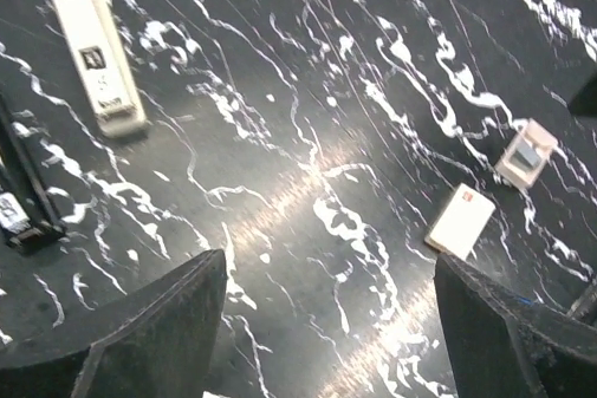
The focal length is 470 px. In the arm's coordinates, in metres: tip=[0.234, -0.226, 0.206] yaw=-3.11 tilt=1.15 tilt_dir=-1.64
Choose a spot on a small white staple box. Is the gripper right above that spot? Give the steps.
Small white staple box: pixel (455, 232)
Going straight down, the gripper lands at: (274, 300)
Offset right in the picture ≈ 0.133 m
Offset up in the picture ≈ 0.053 m
Picture right, in the arm's axes = (cos(yaw), sin(yaw)) = (cos(-3.11), sin(-3.11)) = (-1.000, -0.032)
Picture up, in the arm's axes = (-sin(yaw), cos(yaw)) = (0.032, -1.000)
Move = offset right × picture right + offset up × picture up = 0.133 × (-1.000, -0.032) + 0.053 × (0.032, -1.000) = (-0.131, -0.057) m
New position = tip + move = (0.234, -0.226) + (-0.131, -0.057) = (0.103, -0.283) m
Length of the move = √((-0.131)² + (-0.057)²) = 0.143 m
Lined up (within 0.02 m)? 0.143 ≥ 0.02, so no
